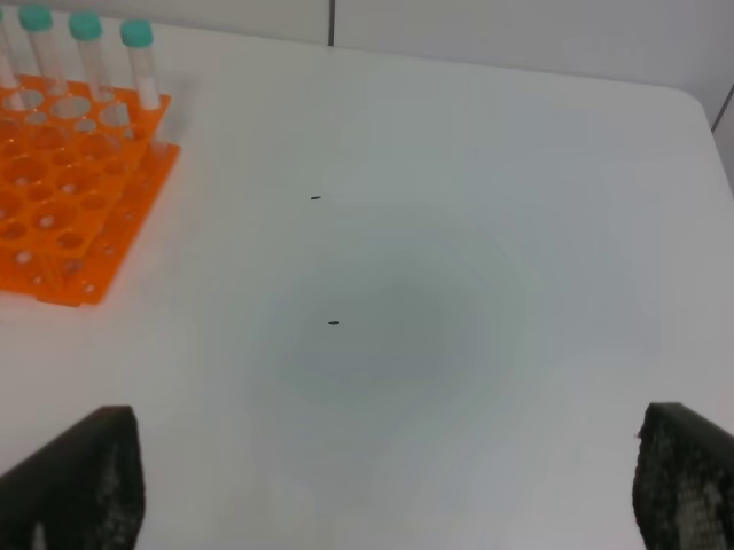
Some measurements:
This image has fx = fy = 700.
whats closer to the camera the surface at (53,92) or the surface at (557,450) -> the surface at (557,450)
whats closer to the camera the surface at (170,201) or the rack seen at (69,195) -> the rack seen at (69,195)
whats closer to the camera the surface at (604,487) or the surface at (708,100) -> the surface at (604,487)
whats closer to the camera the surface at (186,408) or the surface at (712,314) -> the surface at (186,408)
